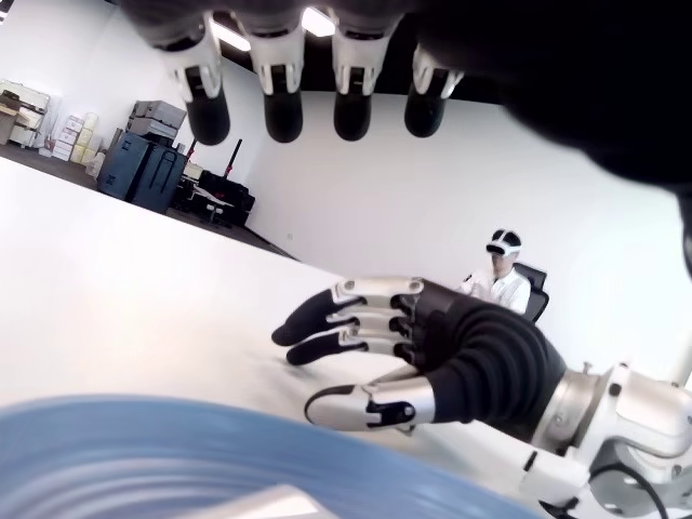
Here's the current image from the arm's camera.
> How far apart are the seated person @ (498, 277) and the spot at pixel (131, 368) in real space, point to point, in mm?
2482 mm
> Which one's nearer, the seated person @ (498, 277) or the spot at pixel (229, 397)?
the spot at pixel (229, 397)
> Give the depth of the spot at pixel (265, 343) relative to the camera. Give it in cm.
27.8 cm
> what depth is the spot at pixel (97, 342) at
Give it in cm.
16.3 cm
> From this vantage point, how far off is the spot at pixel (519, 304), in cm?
240.4 cm
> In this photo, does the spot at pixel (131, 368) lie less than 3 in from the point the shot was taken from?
nope
